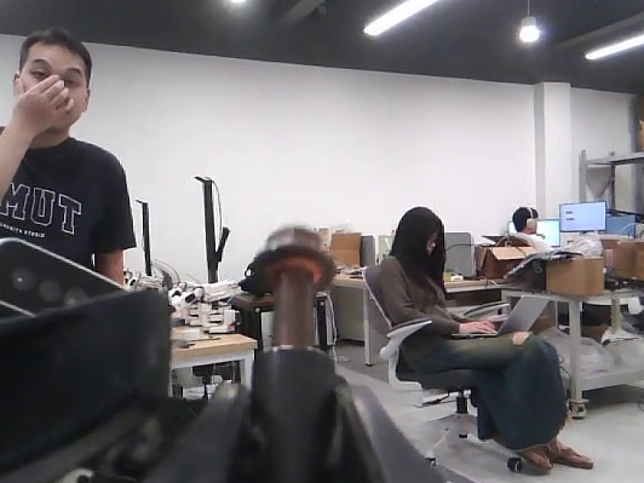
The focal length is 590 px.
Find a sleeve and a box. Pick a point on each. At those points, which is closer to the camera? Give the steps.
Sleeve: at (400, 308), depth: about 299.5 cm
Box: at (578, 277), depth: about 335.3 cm
Compare the depths: 299.5 < 335.3
Closer: sleeve
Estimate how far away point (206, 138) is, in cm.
472.6
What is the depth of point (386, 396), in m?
3.865
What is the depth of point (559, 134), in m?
6.032
